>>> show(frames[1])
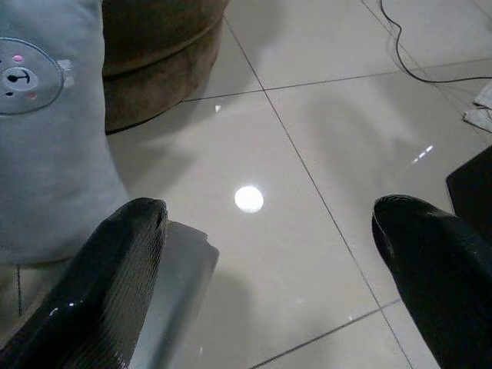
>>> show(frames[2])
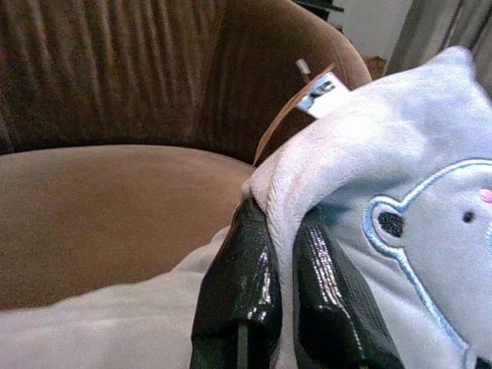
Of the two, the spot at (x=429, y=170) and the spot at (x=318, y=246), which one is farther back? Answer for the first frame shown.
the spot at (x=429, y=170)

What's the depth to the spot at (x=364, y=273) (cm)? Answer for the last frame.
10.2 cm

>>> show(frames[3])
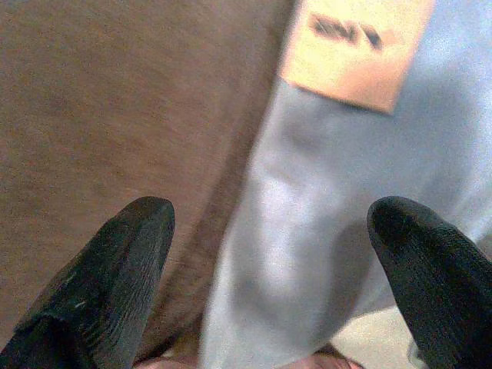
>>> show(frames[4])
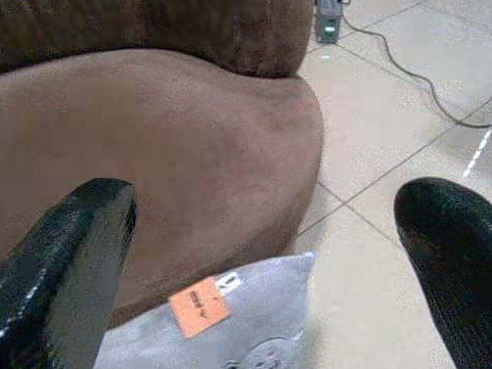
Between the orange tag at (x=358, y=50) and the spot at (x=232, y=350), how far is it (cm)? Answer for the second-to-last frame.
13.5 cm

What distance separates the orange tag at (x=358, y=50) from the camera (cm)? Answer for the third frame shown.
11.2 cm

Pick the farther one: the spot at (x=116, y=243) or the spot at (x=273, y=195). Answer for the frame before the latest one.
the spot at (x=273, y=195)

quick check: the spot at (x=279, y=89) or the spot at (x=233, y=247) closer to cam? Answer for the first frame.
the spot at (x=233, y=247)

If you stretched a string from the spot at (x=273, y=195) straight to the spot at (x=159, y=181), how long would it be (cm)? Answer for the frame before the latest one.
7.0 cm

